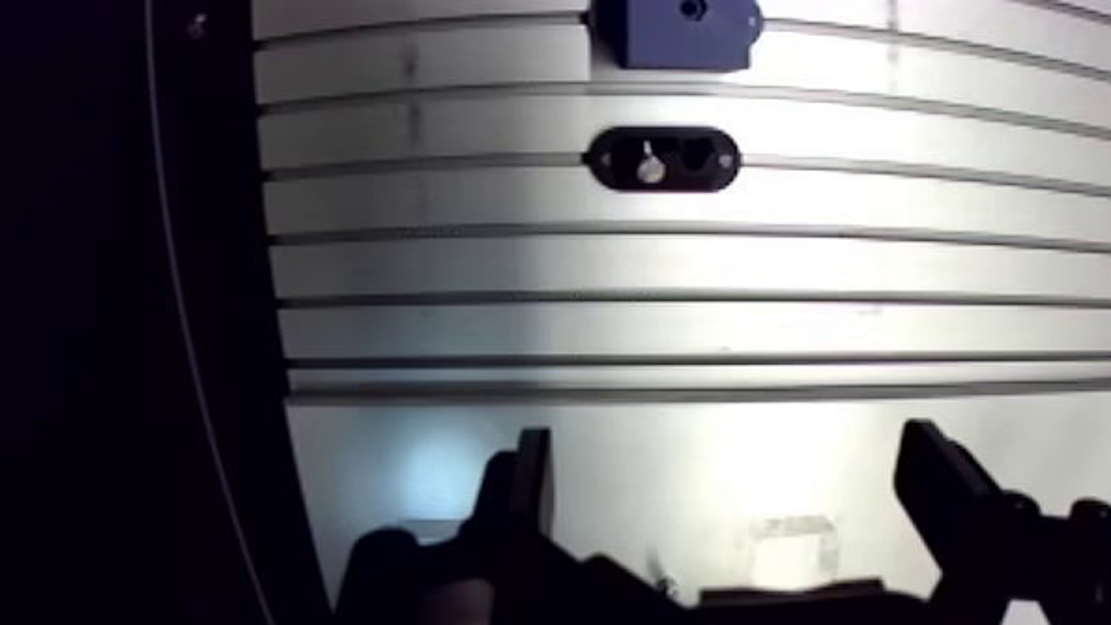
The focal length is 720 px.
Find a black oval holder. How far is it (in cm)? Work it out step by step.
Position in the image: (664, 158)
Endpoints: (582, 159), (739, 159)
Apparent size = 739 - 582 = 157 px
Actual size ≈ 10.9 cm
Depth = focal length × actual size / apparent size = 720 × 10.9 / 157 = 50.0 cm
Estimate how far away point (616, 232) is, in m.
0.51
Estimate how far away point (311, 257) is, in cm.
50.7
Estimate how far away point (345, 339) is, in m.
0.53
